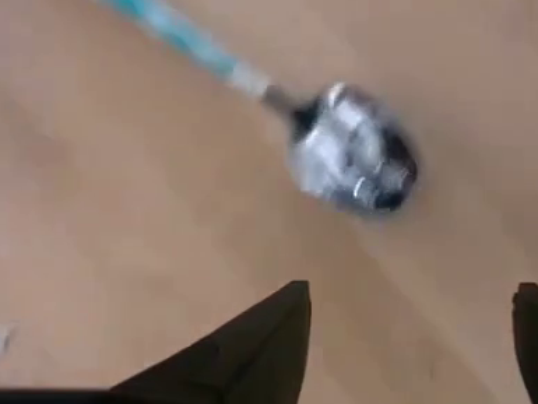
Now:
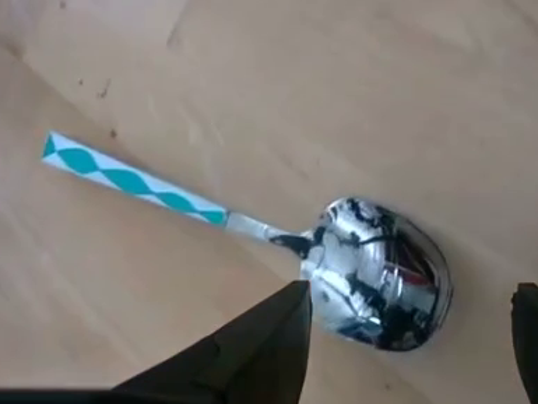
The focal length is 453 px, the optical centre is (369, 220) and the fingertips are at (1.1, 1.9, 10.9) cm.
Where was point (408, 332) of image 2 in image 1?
[384, 208]
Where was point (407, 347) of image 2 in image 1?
[372, 213]
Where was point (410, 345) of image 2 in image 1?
[376, 213]
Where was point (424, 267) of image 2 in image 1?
[412, 166]
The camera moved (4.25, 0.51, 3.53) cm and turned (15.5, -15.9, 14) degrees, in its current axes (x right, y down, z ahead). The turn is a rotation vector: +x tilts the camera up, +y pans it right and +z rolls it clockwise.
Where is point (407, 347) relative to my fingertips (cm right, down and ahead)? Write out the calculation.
Match in image 1: (372, 213)
Lens distortion: small
Without the rotation = (372, 213) rotated by (-15.5, 15.9, -14) degrees = (517, 323)
Shift in x = 517 - 407 = 110 px
Pixels from centre = 517 - 369 = 148 px
Depth = (focal length · move right - pixels from centre · move ahead) / shift = (453 · 4.25 - 148 · 3.53) / 110 = (1925.25 - 522.44) / 110 = 1402.81 / 110 = 12.8 cm
Right of the camera = (x - centre x) · depth / focal length = (407 - 369) · 12.8 / 453 = 1.1 cm
Down from the camera = (y - centre y) · depth / focal length = (347 - 220) · 12.8 / 453 = 3.6 cm
Offset = (right, down, depth) - fingertips = (1.1, 3.6, 12.8) - (1.1, 1.9, 10.9) = (0.0, 1.7, 1.9) cm
Would the fingertips close on that exact spot? no
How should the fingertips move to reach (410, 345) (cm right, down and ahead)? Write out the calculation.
Match in image 1: (376, 213)
Lens distortion: small
Without the rotation = (376, 213) rotated by (-15.5, 15.9, -14) degrees = (521, 322)
Shift in x = 521 - 410 = 111 px
Pixels from centre = 521 - 369 = 152 px
Depth = (focal length · move right - pixels from centre · move ahead) / shift = (453 · 4.25 - 152 · 3.53) / 111 = (1925.25 - 536.56) / 111 = 1388.69 / 111 = 12.5 cm
Right of the camera = (x - centre x) · depth / focal length = (410 - 369) · 12.5 / 453 = 1.1 cm
Down from the camera = (y - centre y) · depth / focal length = (345 - 220) · 12.5 / 453 = 3.4 cm
Offset = (right, down, depth) - fingertips = (1.1, 3.4, 12.5) - (1.1, 1.9, 10.9) = (0.0, 1.5, 1.6) cm
Would the fingertips close on that exact spot? no
